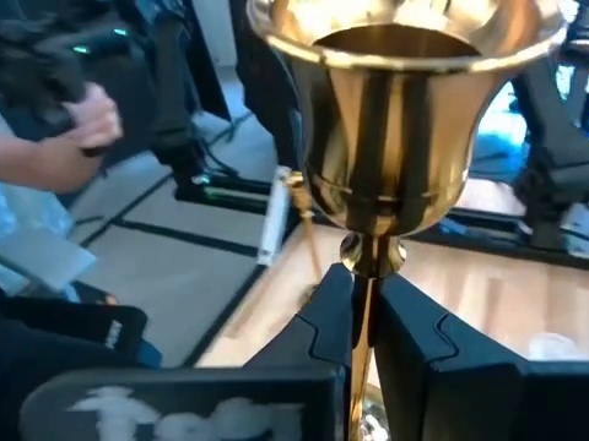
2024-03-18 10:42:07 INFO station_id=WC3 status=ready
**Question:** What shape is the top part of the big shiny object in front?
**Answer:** It is shaped like a round cup with a flared rim.

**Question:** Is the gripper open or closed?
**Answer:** The gripper is closed around the stem of a gold object.

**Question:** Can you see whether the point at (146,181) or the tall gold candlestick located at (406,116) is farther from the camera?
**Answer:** the point at (146,181)

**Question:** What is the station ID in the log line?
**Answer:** WC3

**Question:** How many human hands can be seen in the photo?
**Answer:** One hand

